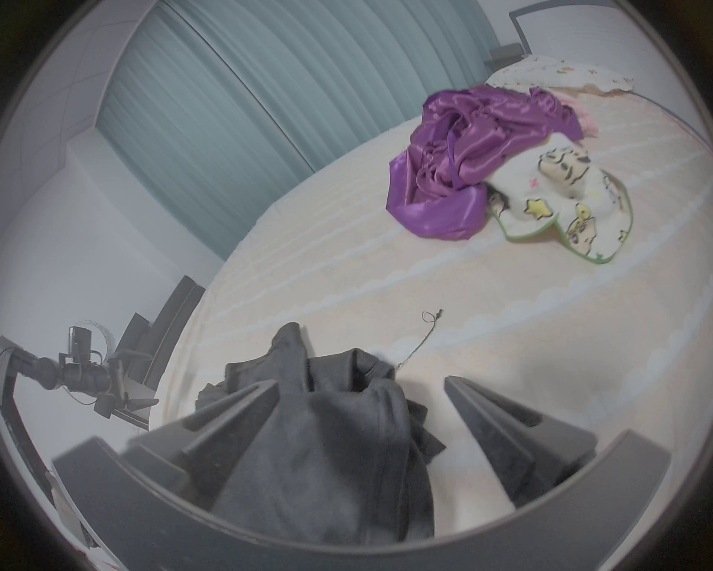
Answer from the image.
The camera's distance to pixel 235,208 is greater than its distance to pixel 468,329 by 147 cm.
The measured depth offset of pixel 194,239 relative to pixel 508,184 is 168 cm.
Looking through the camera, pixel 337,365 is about 14 cm away.
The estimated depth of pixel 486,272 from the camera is 14 cm.
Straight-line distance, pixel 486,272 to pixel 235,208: 207 cm.
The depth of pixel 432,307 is 15 cm.
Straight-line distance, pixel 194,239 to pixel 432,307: 261 cm.
